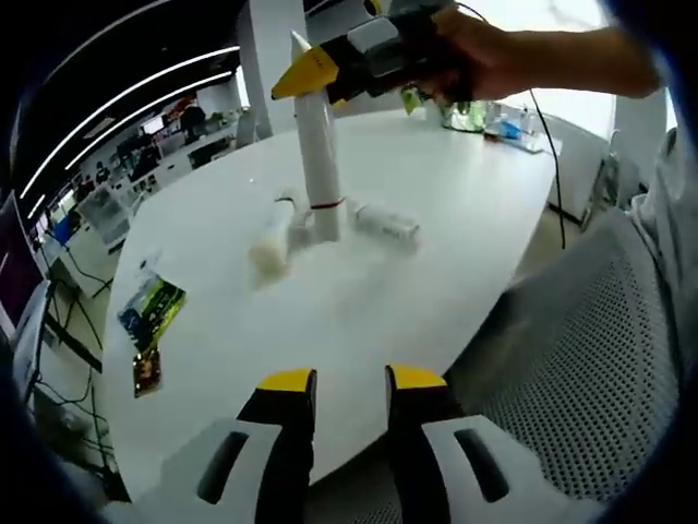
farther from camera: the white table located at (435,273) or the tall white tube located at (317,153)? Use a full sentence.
Of the pair the white table located at (435,273) and the tall white tube located at (317,153), the one farther out is the white table.
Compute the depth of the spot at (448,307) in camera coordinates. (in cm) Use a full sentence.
The distance between the lens and the spot at (448,307) is 21.6 cm.
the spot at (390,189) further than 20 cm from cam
yes
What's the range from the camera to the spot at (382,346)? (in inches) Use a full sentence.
Relative to the camera, the spot at (382,346) sits at a depth of 7.7 in.
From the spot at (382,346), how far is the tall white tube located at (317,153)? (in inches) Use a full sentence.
The real-world distance between the spot at (382,346) and the tall white tube located at (317,153) is approximately 6.7 in.
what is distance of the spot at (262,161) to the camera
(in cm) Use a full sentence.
The camera is separated from the spot at (262,161) by 67.3 cm.
